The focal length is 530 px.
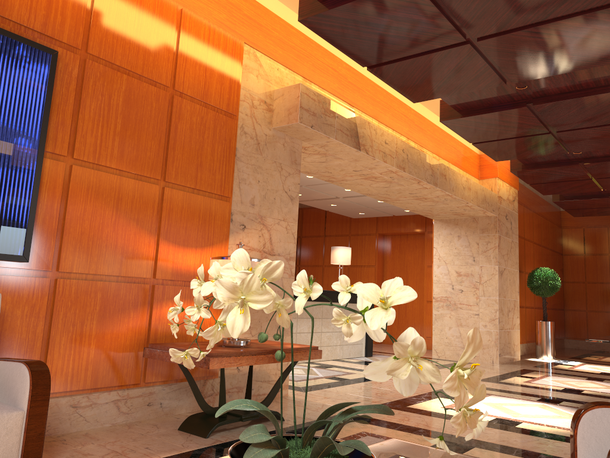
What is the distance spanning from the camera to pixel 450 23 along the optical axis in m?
4.34

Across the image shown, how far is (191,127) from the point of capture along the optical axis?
462 cm

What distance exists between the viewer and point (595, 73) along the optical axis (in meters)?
5.30

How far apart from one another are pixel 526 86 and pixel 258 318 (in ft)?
12.3

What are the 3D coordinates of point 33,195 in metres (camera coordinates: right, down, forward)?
(-1.77, -0.08, 3.44)

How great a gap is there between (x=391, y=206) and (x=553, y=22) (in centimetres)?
665

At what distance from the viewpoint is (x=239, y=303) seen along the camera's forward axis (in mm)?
1086

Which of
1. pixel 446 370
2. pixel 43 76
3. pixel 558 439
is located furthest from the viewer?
pixel 446 370

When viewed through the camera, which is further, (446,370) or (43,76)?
(446,370)

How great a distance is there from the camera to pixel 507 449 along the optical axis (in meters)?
3.82

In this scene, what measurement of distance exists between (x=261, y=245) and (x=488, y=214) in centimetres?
606

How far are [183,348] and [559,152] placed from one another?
629 centimetres

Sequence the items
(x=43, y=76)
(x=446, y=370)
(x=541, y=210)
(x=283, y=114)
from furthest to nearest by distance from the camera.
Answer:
1. (x=541, y=210)
2. (x=446, y=370)
3. (x=283, y=114)
4. (x=43, y=76)

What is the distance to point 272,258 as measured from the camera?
213 inches

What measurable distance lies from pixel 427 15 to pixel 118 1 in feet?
8.01

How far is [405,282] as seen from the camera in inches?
506

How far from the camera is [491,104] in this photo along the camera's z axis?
6.25 meters

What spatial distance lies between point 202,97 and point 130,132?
0.87 m

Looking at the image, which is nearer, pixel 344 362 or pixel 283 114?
pixel 283 114

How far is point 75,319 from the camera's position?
12.1 ft

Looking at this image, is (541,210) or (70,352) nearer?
(70,352)

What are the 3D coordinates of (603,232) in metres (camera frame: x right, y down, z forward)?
(8.52, 0.70, 15.08)

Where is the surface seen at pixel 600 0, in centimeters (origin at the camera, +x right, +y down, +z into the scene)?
(218, -153, 391)
